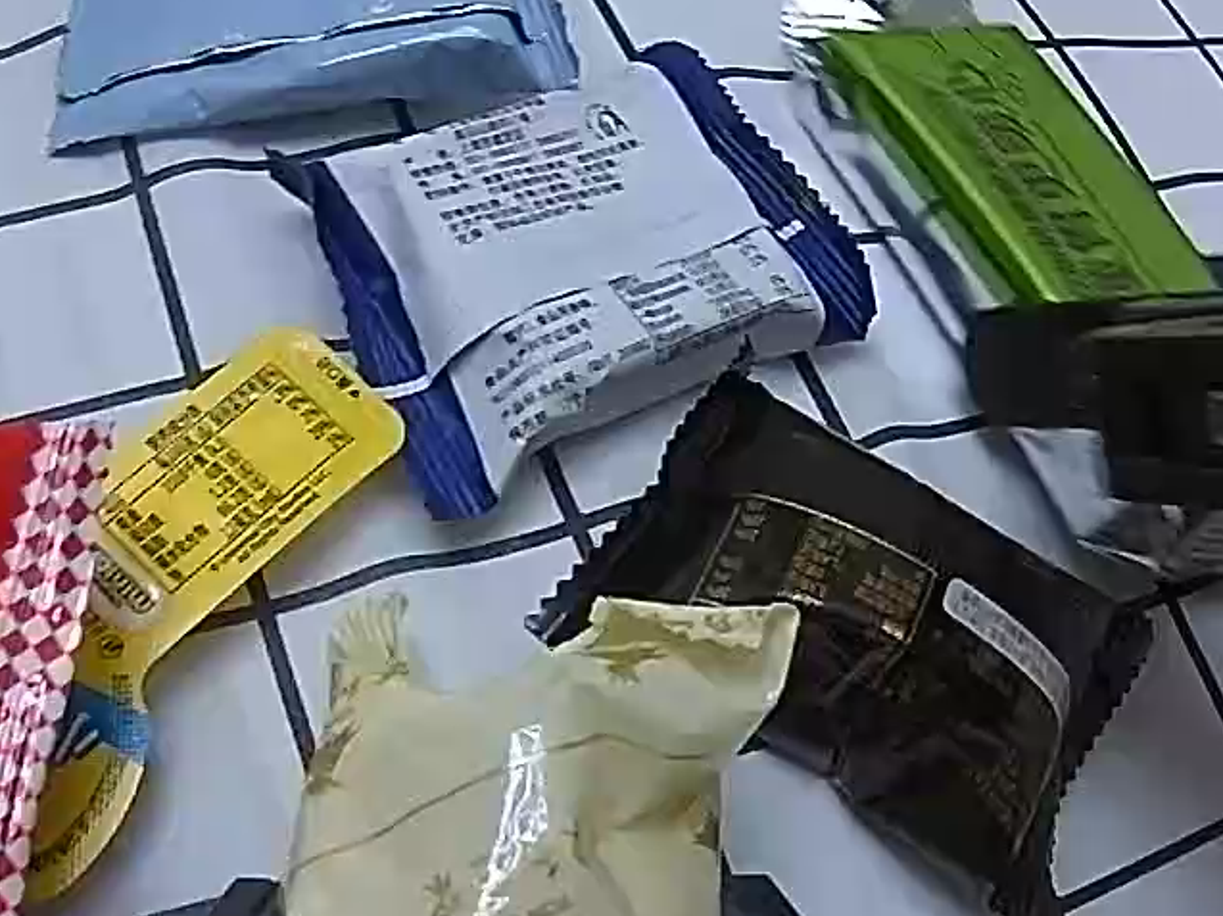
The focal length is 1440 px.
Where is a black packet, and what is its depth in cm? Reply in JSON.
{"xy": [959, 671], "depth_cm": 17.3}
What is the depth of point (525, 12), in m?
0.22
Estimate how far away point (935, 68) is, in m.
0.23
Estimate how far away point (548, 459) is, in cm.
21.0
